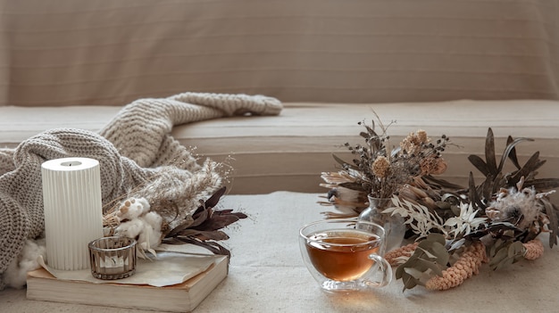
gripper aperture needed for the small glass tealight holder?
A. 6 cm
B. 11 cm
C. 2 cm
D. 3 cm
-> A
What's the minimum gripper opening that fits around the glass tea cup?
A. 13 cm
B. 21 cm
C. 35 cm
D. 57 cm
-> A
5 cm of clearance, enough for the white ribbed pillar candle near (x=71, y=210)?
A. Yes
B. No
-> B
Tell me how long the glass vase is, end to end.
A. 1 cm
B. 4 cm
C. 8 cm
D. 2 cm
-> C
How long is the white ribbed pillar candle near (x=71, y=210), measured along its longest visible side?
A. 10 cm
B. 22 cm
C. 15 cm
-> C
